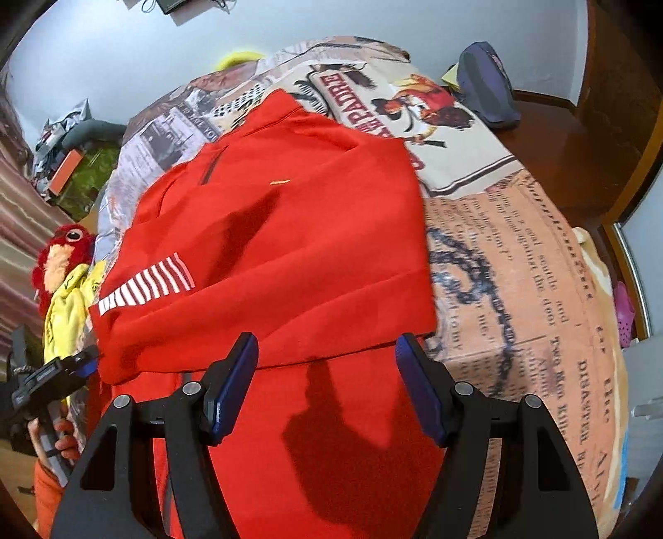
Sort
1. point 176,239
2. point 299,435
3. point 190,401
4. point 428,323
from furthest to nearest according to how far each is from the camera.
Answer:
1. point 176,239
2. point 428,323
3. point 299,435
4. point 190,401

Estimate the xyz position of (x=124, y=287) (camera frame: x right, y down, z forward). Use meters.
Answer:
(-0.212, 0.014, 0.210)

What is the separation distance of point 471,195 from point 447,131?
13.4 centimetres

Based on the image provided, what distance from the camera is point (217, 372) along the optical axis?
3.21 inches

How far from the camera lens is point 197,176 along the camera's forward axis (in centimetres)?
28.2

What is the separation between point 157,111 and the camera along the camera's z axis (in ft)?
1.39

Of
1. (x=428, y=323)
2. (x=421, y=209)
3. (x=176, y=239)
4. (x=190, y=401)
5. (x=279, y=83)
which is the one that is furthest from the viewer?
(x=279, y=83)

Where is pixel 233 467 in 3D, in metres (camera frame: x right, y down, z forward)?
(-0.061, 0.132, 0.128)

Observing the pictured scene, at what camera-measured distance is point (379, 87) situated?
0.32 metres

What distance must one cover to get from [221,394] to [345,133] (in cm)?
28.1

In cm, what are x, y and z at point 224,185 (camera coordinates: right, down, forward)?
(-10.4, -9.3, 24.1)

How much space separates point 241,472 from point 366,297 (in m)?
0.15

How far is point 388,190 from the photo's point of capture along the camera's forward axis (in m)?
0.20

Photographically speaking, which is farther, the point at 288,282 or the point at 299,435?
the point at 288,282

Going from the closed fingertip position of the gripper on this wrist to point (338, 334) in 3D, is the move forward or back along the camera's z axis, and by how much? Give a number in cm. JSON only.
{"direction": "forward", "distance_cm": 3.5}

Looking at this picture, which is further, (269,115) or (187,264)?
(269,115)

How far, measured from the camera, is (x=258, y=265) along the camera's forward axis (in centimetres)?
19.4

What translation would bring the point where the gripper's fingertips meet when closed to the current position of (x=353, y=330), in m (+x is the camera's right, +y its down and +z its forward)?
(0.019, 0.001, 0.035)

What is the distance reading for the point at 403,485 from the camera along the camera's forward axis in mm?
109

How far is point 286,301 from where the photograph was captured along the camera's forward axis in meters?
0.18

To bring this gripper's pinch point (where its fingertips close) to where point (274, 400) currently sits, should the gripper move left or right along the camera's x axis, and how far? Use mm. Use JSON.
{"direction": "left", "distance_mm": 34}

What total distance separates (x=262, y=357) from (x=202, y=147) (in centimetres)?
44.1

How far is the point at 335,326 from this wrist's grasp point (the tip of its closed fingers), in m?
0.04

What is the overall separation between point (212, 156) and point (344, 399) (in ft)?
1.08

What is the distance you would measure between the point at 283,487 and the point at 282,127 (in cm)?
38.1

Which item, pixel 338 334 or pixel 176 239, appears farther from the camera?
pixel 176 239

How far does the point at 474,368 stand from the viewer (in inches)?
5.59
